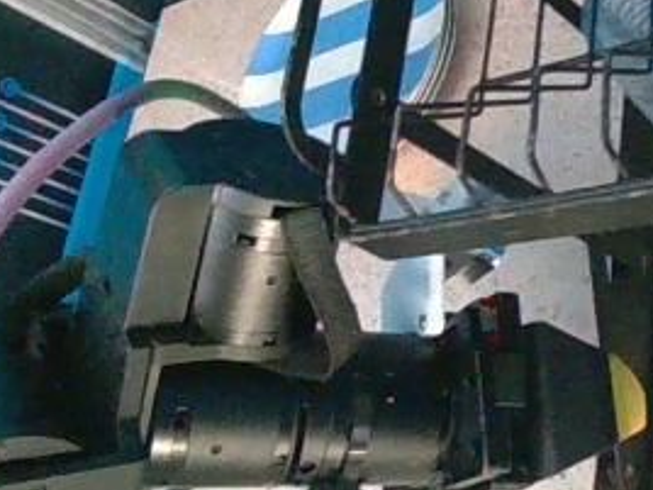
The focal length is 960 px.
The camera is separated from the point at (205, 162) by 11in.
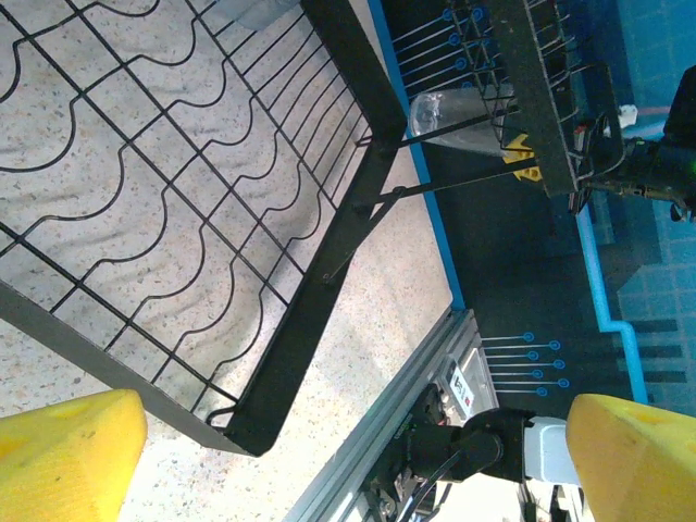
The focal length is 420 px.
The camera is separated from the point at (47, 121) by 10in.
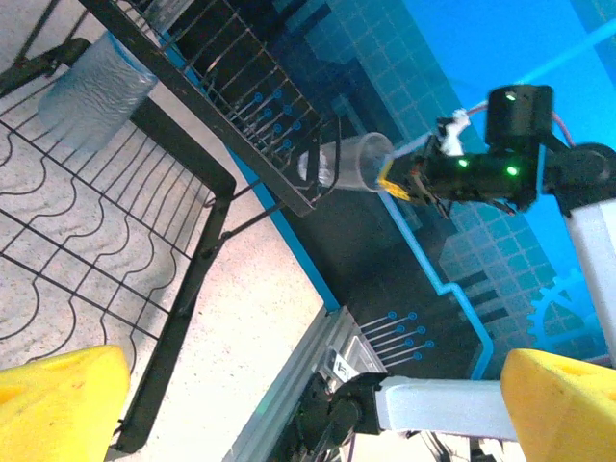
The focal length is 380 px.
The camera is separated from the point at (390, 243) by 30in.
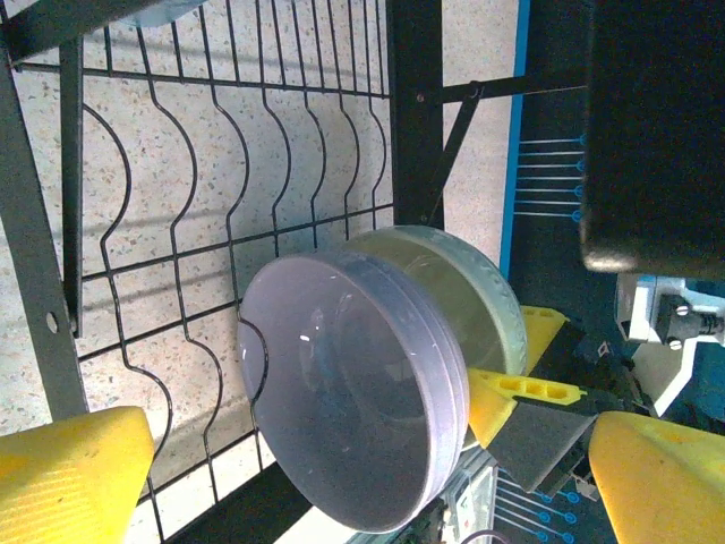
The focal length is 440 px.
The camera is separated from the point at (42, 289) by 6in.
